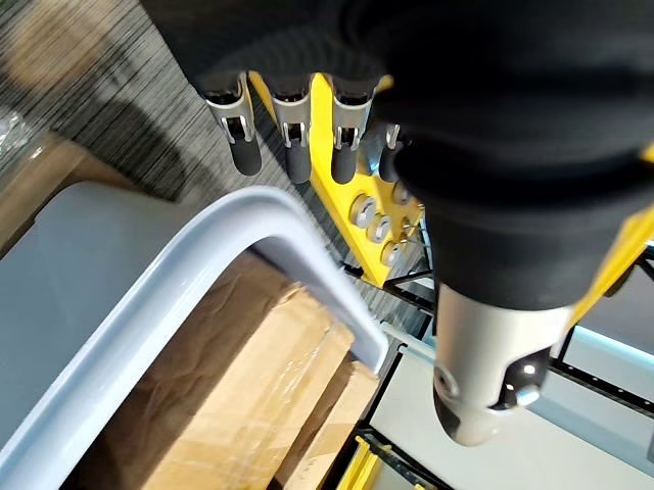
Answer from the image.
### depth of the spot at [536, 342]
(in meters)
0.079 meters from the camera.

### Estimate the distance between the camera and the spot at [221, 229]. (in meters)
0.174 meters, roughly.

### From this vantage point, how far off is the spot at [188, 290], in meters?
0.159 meters, roughly.

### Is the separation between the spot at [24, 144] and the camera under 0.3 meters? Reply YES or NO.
NO

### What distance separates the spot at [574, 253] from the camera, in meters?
Depth: 0.061 meters.

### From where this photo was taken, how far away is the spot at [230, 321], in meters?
0.203 meters from the camera.

